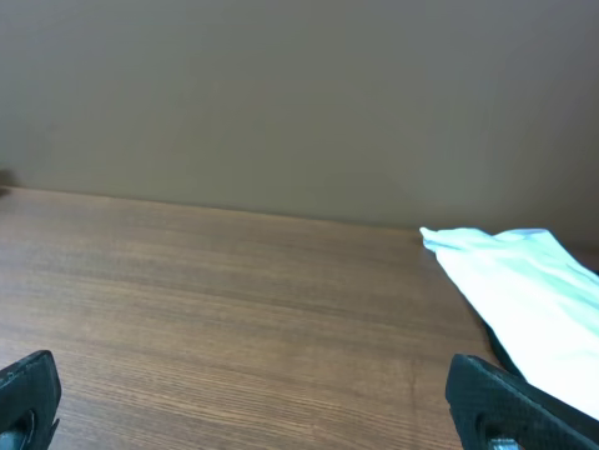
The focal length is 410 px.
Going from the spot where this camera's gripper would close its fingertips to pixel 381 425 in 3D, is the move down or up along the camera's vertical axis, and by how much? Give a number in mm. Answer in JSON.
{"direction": "down", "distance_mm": 114}

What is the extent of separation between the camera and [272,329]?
1.289 ft

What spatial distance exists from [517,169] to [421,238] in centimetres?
15.6

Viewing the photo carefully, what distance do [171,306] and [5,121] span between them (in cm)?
48.5

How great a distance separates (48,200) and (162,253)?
27.9 centimetres

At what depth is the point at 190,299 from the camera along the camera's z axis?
0.42 m

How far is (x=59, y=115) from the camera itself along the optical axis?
0.61 metres

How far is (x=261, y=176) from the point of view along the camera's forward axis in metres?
0.62

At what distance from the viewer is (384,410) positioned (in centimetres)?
31.9

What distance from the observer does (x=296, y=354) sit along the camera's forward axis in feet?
1.20

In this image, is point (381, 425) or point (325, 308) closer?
point (381, 425)

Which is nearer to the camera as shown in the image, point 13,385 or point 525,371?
point 13,385

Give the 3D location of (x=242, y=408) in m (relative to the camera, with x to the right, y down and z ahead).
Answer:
(-0.044, 0.140, 0.307)

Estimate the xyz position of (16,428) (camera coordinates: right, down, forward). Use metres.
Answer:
(-0.056, 0.041, 0.075)

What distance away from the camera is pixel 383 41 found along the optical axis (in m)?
0.52

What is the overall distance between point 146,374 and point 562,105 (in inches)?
22.54

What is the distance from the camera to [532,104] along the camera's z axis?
1.769 feet

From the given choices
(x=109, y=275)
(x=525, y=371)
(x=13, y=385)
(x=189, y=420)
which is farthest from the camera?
(x=109, y=275)

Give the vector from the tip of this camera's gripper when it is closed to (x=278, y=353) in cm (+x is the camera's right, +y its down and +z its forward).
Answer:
(-1.0, 8.0, 26.9)

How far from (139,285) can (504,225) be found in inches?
20.24

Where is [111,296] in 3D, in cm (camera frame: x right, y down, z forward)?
(-20.1, 7.7, 41.5)

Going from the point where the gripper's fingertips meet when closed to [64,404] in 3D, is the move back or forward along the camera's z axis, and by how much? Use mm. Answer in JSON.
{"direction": "forward", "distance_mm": 197}

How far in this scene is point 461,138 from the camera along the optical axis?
0.57m

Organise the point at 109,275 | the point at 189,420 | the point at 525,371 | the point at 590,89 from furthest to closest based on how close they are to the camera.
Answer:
1. the point at 590,89
2. the point at 109,275
3. the point at 525,371
4. the point at 189,420

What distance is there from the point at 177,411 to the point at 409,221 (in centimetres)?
44.4

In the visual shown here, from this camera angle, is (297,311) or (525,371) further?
(297,311)

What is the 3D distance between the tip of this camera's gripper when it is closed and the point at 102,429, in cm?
25.2
